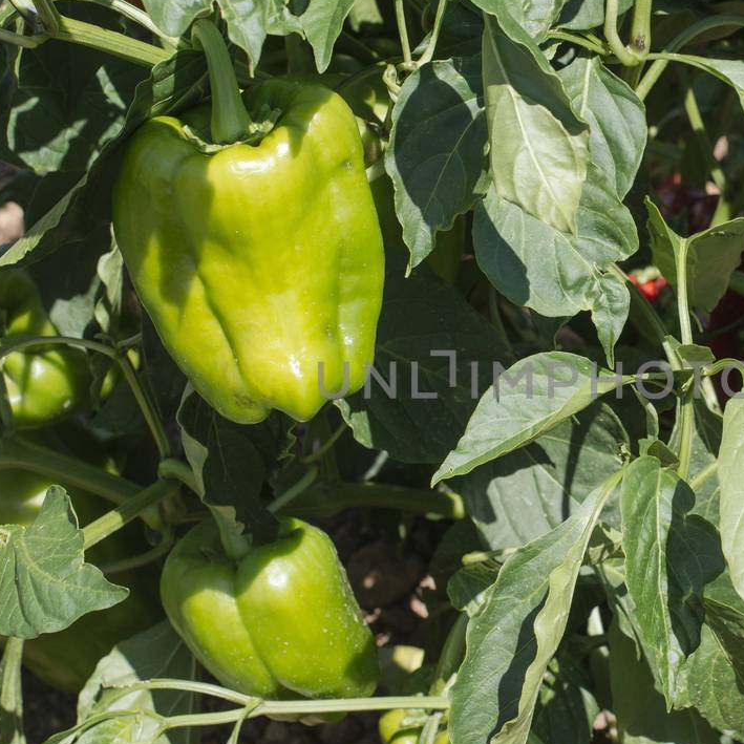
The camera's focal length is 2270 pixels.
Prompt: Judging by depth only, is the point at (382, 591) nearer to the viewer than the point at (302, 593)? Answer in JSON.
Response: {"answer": false}

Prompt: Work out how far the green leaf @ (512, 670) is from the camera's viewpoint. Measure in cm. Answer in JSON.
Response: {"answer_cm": 66.3}

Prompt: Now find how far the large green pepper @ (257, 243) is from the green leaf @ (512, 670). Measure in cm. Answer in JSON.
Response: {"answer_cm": 14.6}

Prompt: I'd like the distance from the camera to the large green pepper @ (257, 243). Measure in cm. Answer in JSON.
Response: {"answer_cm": 66.8}

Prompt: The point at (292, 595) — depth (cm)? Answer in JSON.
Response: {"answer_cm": 73.3}

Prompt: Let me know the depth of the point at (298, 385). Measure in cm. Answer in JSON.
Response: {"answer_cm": 68.9}

